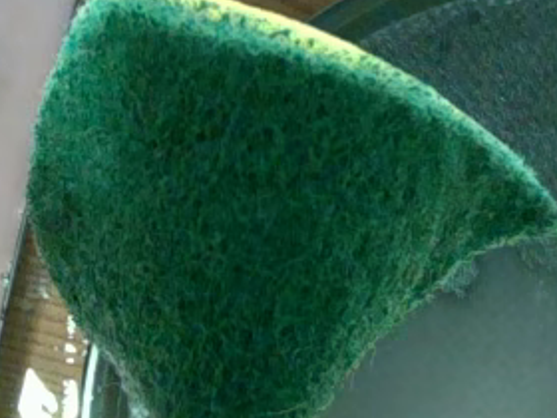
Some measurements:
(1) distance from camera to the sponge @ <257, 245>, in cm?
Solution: 6.7 centimetres
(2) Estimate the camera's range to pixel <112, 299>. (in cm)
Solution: 7.0 centimetres
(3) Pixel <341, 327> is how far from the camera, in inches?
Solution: 2.8 inches
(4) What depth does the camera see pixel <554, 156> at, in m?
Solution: 0.253 metres
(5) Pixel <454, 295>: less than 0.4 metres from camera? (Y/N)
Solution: Y
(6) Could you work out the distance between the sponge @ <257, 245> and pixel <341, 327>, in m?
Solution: 0.013 metres
